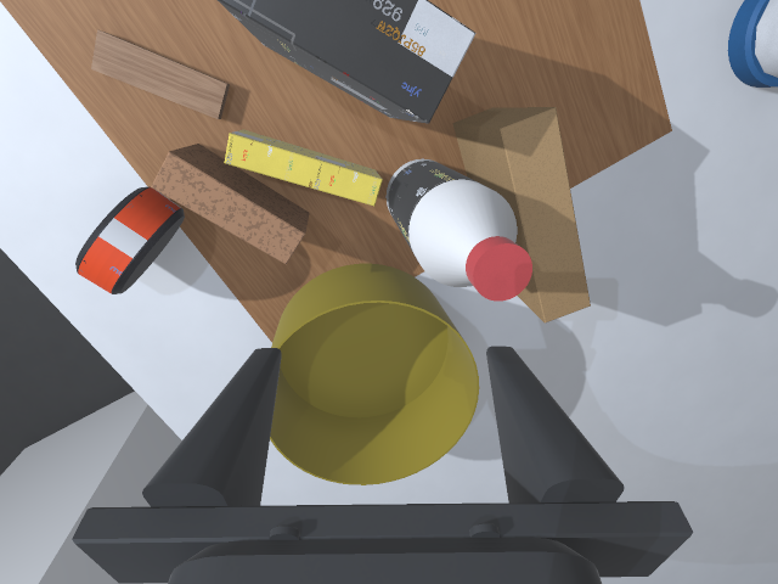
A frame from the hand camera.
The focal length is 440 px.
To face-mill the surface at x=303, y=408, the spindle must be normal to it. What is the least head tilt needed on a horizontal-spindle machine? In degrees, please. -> 3
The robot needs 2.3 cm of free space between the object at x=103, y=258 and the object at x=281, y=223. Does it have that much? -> no
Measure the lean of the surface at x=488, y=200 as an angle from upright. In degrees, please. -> 26
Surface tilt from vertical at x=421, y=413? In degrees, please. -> 2
